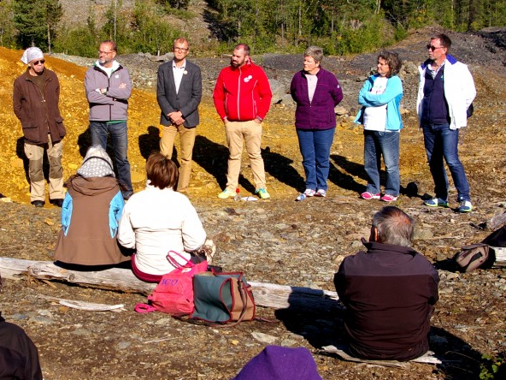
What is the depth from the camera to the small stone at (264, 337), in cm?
510.5
